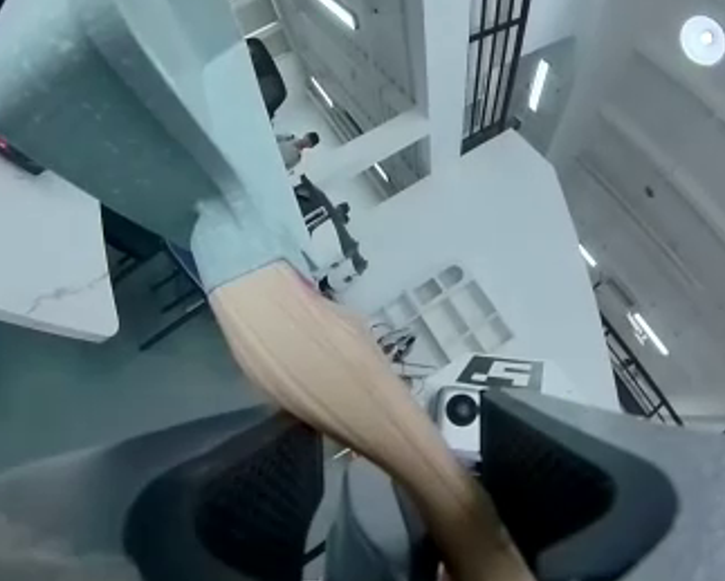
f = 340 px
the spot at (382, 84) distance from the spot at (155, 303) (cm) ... 358.0
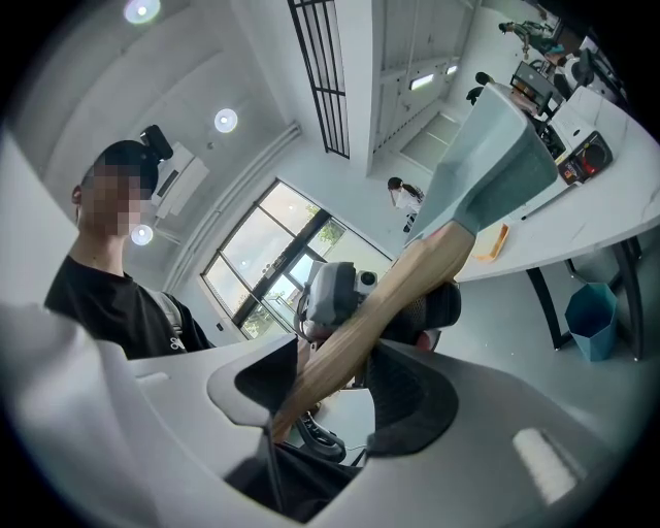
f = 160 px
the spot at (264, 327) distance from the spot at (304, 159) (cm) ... 419.4
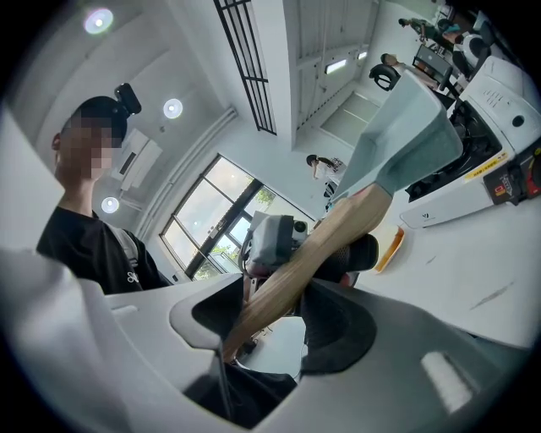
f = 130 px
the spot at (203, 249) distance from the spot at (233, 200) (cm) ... 159.8
